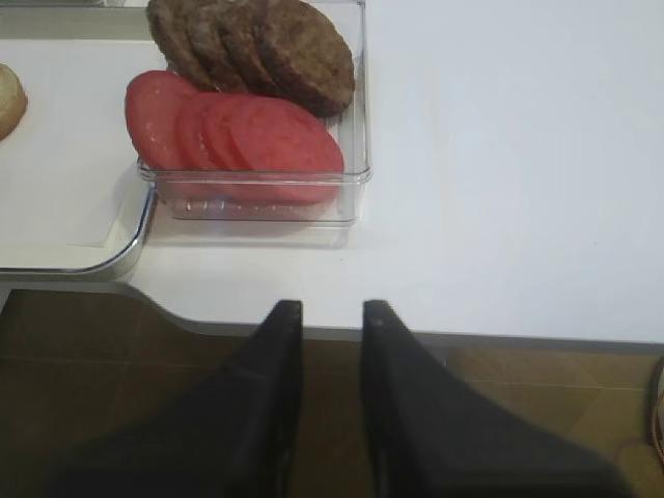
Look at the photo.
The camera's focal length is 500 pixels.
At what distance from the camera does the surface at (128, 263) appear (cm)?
30.3 centimetres.
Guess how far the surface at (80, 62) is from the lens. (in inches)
15.9 inches.
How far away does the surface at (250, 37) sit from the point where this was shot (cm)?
32.7 centimetres.
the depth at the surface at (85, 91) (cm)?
38.8 centimetres.
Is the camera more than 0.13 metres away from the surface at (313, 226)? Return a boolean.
True
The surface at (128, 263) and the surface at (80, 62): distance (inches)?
7.8 inches.
